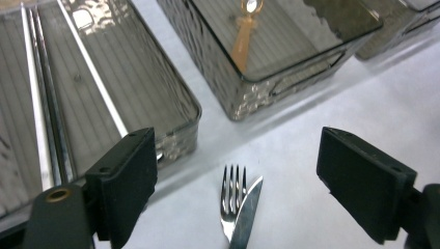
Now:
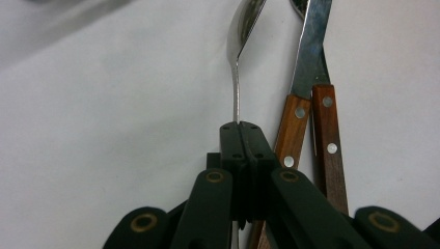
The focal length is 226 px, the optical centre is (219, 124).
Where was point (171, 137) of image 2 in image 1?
out of view
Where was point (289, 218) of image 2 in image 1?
on the gripper
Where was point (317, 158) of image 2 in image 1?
out of view
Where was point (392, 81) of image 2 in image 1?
out of view
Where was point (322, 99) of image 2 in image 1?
out of view
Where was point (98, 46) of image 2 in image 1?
out of view
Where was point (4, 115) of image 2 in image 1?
out of view
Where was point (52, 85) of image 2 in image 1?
out of view
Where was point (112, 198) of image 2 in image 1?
out of view
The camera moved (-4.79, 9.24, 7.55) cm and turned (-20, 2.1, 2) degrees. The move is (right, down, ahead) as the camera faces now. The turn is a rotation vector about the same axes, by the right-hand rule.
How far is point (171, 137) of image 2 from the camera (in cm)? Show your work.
In image 1: out of view, so can't triangulate
Depth ≈ 12.5 cm
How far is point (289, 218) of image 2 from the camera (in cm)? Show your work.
In image 1: it moves with the camera, so can't triangulate
Depth ≈ 5.9 cm
